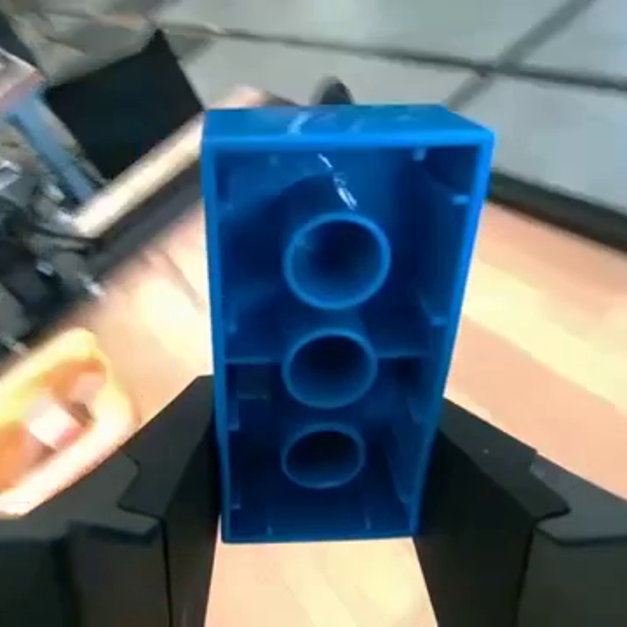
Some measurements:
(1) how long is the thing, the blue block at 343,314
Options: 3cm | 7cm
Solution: 7cm
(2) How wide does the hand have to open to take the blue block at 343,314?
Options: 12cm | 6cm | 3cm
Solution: 3cm
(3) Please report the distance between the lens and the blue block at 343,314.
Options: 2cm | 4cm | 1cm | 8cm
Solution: 8cm
